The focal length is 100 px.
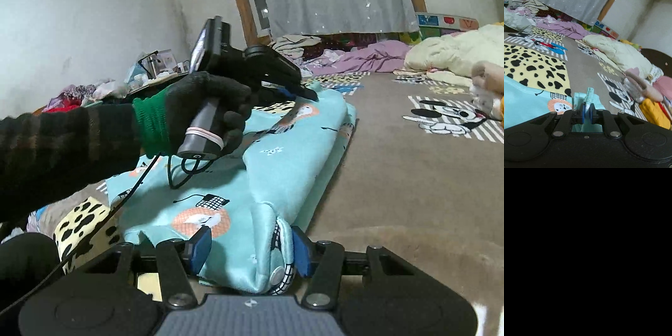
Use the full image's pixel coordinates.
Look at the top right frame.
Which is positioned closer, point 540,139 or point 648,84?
point 540,139

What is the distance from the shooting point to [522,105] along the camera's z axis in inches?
5.43

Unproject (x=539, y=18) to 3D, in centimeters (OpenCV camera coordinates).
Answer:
(-52.9, -70.4, 76.6)

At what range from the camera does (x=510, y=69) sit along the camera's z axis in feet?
0.620

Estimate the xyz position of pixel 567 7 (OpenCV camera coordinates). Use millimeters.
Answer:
(-291, -1095, 1033)

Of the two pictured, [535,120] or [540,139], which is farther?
[535,120]

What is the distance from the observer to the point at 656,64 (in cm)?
103.4

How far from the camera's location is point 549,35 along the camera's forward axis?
2.171 feet

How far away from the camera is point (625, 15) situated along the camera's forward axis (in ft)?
4.392

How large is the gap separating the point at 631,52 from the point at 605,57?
0.307 m

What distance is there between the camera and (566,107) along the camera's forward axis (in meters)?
0.199

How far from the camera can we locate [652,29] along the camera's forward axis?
47.55 inches

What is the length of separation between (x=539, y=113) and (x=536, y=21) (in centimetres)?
101.5

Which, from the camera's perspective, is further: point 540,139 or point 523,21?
point 523,21

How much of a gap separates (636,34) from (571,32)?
4.331ft

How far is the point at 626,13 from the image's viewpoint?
4.298ft

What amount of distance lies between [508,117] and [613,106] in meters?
0.296
